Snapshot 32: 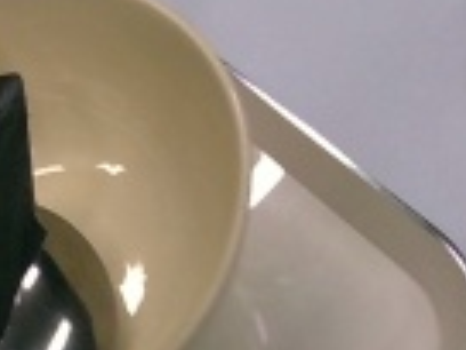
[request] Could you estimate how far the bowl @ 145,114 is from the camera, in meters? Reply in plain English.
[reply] The camera is 0.202 meters from the bowl @ 145,114.
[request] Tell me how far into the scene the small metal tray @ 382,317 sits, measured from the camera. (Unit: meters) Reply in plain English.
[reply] About 0.204 meters.
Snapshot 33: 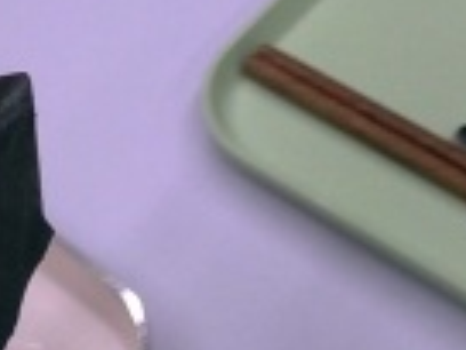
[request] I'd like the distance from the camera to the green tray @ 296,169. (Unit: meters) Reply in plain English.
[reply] Roughly 0.241 meters.
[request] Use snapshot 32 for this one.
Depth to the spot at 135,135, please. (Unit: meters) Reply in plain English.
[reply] Around 0.210 meters.
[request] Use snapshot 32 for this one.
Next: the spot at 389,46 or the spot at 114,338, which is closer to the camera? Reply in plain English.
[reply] The spot at 114,338 sits closer.
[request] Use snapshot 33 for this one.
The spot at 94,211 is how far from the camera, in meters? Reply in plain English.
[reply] Somewhere near 0.246 meters.
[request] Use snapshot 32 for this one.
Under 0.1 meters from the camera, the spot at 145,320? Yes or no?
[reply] No
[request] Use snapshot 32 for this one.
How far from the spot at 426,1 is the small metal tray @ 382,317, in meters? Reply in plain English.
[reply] Best guess: 0.114 meters.
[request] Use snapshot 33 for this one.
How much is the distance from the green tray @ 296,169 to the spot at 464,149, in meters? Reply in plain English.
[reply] Best guess: 0.052 meters.
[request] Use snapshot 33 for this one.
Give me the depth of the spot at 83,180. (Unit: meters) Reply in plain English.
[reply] It's 0.254 meters away.
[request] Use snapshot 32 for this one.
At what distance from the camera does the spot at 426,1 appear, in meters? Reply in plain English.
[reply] I'd estimate 0.256 meters.
